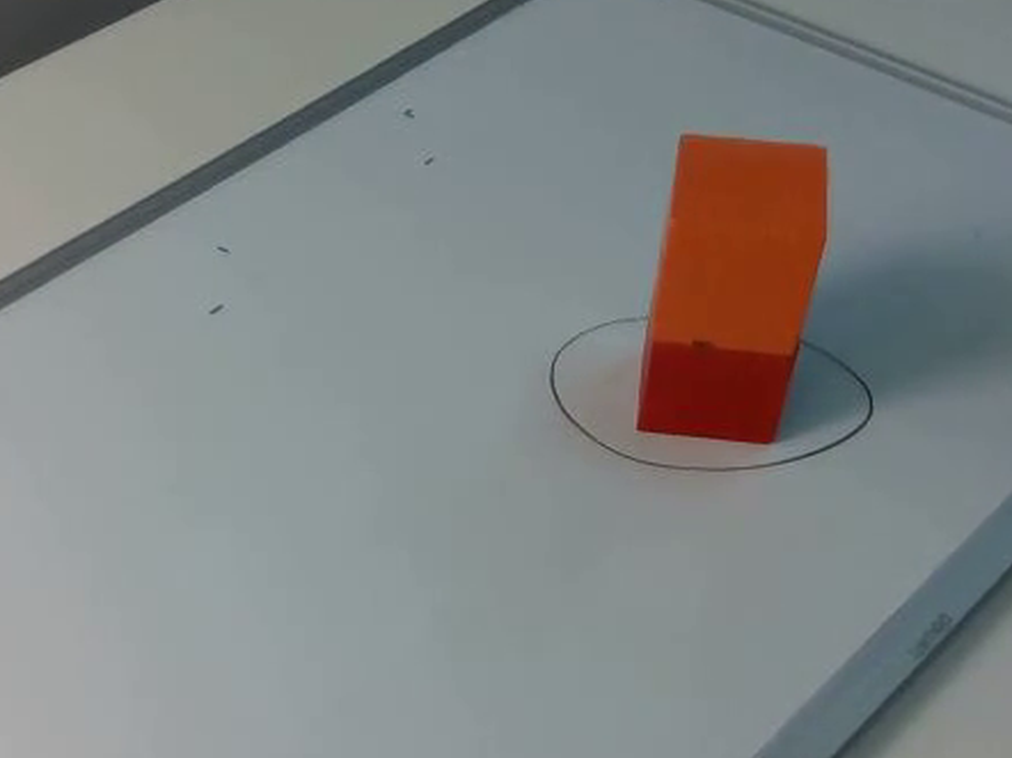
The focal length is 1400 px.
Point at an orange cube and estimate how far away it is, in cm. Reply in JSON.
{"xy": [747, 211], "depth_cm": 46.1}
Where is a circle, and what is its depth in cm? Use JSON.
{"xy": [598, 365], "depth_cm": 56.2}
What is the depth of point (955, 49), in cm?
71.0
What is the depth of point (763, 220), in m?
0.46
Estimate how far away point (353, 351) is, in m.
0.58
